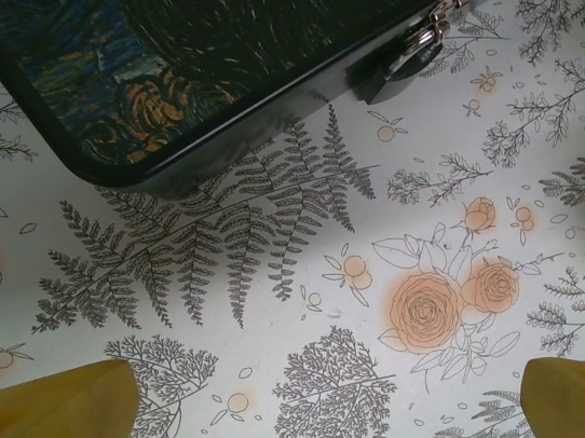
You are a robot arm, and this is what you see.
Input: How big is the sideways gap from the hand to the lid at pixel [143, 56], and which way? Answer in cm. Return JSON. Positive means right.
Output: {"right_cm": -5.0}
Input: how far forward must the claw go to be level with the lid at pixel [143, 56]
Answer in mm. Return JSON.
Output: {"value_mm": 40}
